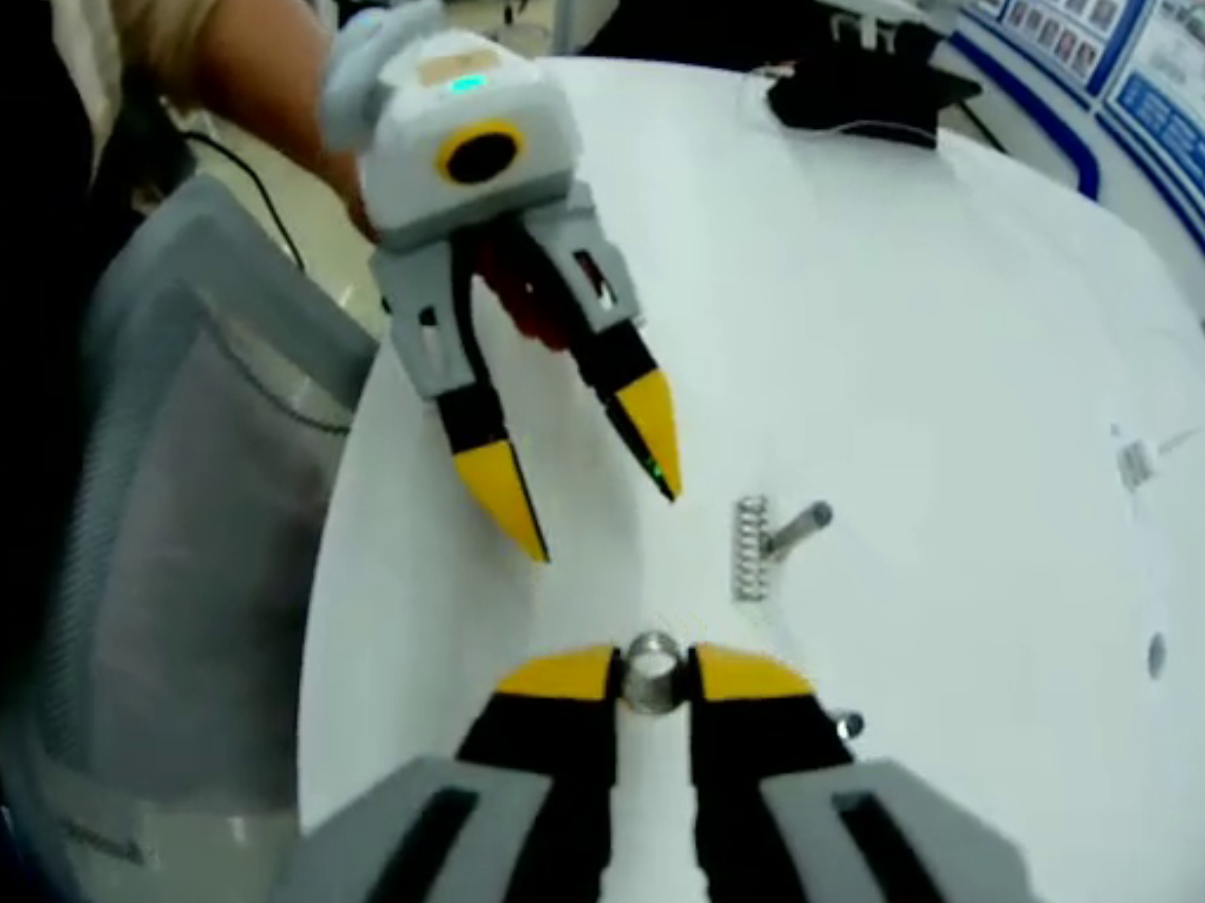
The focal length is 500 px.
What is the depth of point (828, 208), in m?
0.387
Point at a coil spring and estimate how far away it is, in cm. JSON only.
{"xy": [751, 515], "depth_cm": 24.1}
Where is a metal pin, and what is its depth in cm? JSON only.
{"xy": [814, 519], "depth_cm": 18.7}
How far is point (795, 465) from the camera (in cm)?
26.4
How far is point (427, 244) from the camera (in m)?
0.164
